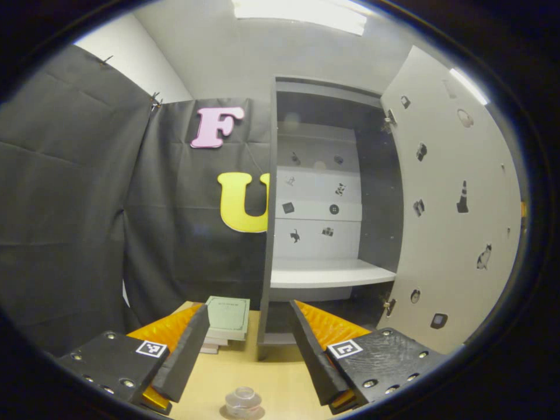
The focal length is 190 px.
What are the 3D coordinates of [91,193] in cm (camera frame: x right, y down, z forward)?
(-81.2, -8.7, 49.9)

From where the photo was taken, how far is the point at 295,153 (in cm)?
74.2

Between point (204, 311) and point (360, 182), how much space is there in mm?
774

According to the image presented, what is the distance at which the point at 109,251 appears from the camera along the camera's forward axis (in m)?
0.59

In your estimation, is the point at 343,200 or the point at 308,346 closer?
the point at 308,346

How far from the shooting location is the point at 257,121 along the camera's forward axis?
993 millimetres

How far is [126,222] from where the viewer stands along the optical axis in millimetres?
732

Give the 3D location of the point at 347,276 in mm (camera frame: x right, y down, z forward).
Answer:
(192, 202, 462)

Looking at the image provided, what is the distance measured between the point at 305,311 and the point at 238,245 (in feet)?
2.46

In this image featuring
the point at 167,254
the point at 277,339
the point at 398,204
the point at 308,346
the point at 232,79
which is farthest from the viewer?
the point at 232,79

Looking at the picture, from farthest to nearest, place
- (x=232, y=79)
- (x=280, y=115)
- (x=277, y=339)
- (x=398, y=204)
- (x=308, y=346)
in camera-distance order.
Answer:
(x=232, y=79) > (x=280, y=115) > (x=398, y=204) > (x=277, y=339) > (x=308, y=346)

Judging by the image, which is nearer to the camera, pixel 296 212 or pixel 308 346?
pixel 308 346

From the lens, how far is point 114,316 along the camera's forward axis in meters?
0.49

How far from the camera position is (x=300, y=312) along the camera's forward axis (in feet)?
0.41

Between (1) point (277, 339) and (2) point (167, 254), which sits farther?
(2) point (167, 254)

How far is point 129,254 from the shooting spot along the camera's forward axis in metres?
0.72

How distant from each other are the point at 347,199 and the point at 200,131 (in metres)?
0.88

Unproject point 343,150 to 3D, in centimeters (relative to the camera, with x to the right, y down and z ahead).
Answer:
(28.9, -29.6, 75.9)

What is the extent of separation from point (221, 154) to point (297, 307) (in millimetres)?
951

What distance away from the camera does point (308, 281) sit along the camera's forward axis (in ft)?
1.38

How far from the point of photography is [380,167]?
1.883ft

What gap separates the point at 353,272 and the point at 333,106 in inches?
24.03

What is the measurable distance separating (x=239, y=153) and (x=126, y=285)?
1.07m
